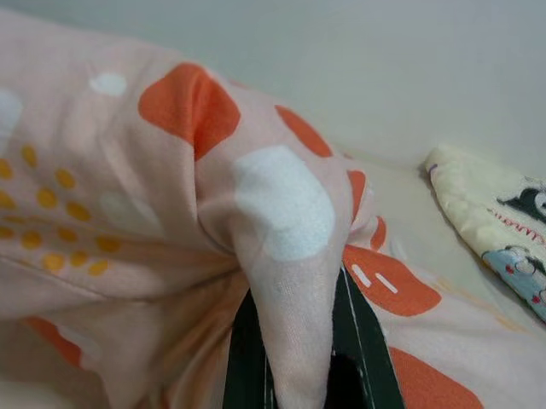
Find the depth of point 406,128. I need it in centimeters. 84
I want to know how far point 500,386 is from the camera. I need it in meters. 0.10
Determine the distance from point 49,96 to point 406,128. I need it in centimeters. 85
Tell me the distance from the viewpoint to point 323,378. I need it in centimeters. 6
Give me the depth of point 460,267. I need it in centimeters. 59
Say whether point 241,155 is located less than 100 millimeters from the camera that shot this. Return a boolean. true
